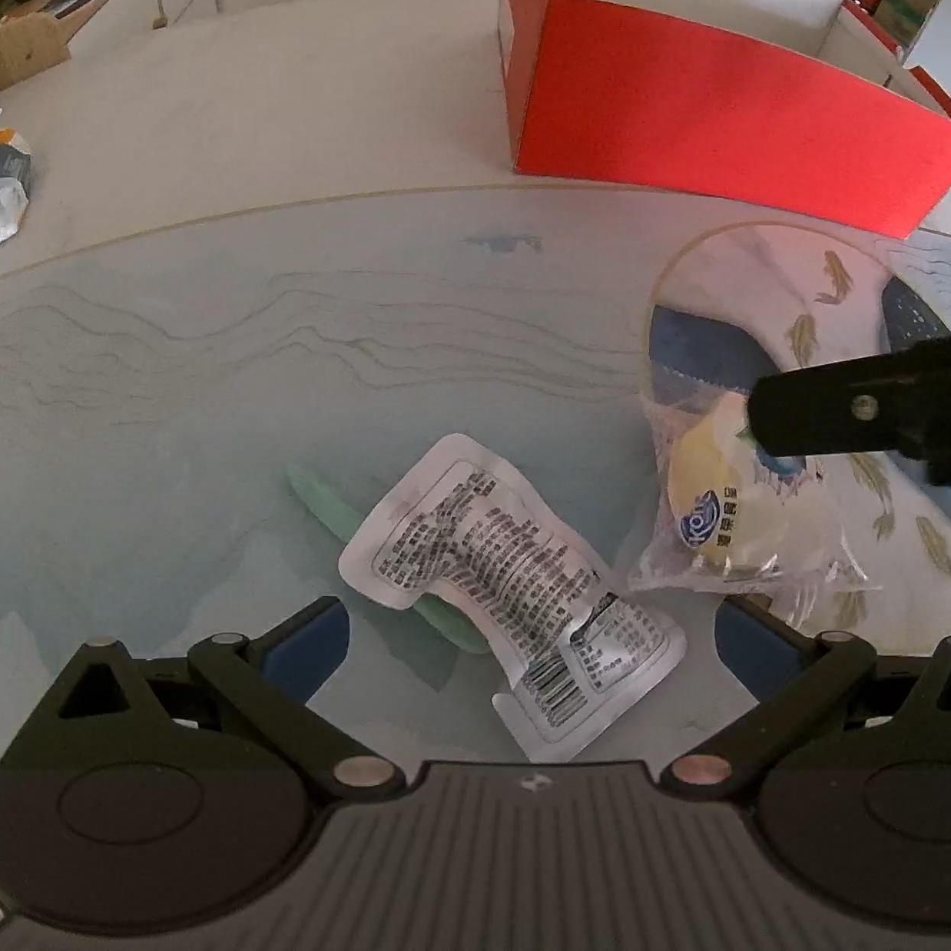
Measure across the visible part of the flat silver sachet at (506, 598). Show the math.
Actual span ~ 10.6 cm
Endpoints: (393, 488), (624, 712)
Span in the image = sqrt((624 - 393)**2 + (712 - 488)**2) = 322 px
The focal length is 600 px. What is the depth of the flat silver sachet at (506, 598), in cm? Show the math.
Distance from the camera = focal length * actual span / span in the image = 600 * 10.6 / 322 = 19.8 cm
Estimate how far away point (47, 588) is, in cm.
17.4
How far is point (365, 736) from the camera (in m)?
0.18
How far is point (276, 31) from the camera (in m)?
0.33
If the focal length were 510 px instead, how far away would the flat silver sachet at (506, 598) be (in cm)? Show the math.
Distance from the camera = focal length * actual span / span in the image = 510 * 10.6 / 322 = 16.8 cm
